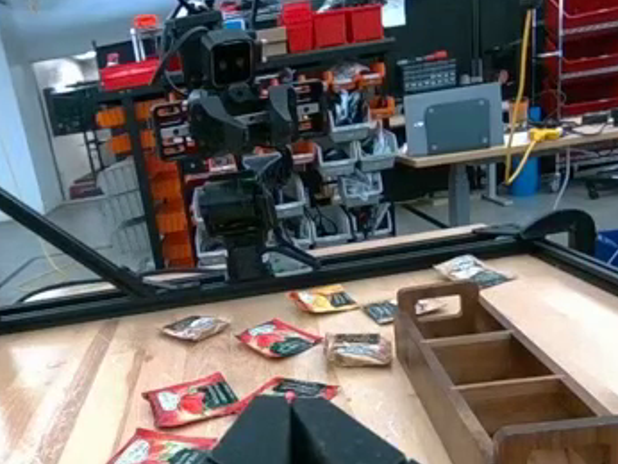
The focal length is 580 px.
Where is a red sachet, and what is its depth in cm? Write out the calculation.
Pixel: (193, 402)
Edges: (153, 412), (232, 391)
Size in pixels = sqrt((232 - 153)**2 + (412 - 391)**2) = 82 px
Actual size ~ 7.2 cm
Depth = focal length * actual size / size in pixels = 580 * 7.2 / 82 = 50.9 cm
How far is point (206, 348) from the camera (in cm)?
61.4
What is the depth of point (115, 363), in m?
0.616
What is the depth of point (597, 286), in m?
0.611
